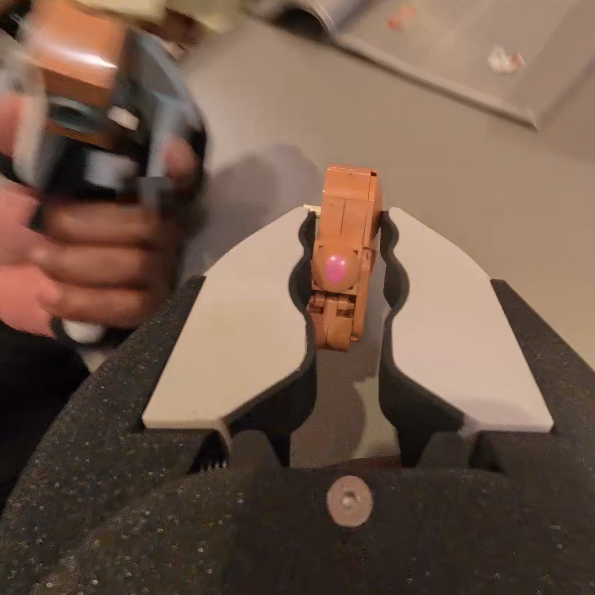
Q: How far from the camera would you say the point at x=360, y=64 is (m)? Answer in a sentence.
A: The photo places the point at x=360, y=64 at a depth of 0.27 meters.
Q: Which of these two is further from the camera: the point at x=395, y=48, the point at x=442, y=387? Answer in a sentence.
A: Ranking the point at x=395, y=48 and the point at x=442, y=387 by depth, the farther comes out as the point at x=395, y=48.
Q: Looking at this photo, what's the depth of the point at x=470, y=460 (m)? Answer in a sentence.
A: The range from the camera to the point at x=470, y=460 is 0.07 meters.
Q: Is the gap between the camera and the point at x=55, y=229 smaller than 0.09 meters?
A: no
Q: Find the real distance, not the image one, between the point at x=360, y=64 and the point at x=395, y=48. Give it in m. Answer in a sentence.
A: Taking depth into account, the point at x=360, y=64 and the point at x=395, y=48 are 0.03 meters apart.
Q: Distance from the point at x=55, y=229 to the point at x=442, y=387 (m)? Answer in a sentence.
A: The estimated distance from the point at x=55, y=229 to the point at x=442, y=387 is 0.19 meters.
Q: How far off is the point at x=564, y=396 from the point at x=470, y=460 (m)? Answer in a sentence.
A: Going straight from the point at x=470, y=460 to the point at x=564, y=396 covers 0.02 meters.
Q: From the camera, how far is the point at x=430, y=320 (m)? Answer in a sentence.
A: In this image, the depth of the point at x=430, y=320 is roughly 0.08 meters.
